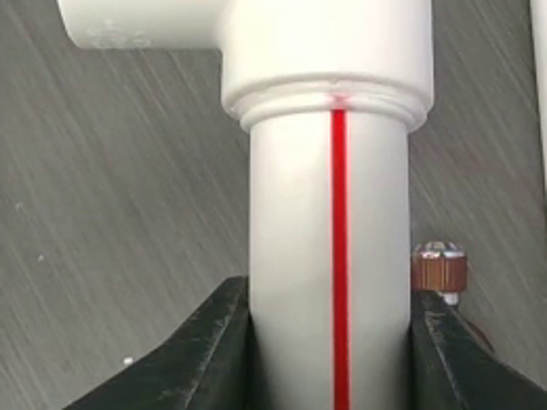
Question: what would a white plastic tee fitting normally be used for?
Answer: It joins pipes so a line can branch off to the side.

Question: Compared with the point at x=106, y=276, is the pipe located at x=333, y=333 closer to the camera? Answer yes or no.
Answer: Yes.

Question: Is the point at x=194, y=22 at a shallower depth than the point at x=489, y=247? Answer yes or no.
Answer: Yes.

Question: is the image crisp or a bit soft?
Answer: It's a bit soft, with fine detail slightly blurred.

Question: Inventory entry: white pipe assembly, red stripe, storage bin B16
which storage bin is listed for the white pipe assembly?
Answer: bin B16

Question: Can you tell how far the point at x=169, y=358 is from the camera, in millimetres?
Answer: 106 millimetres or so.

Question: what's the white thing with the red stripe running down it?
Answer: a plastic pipe

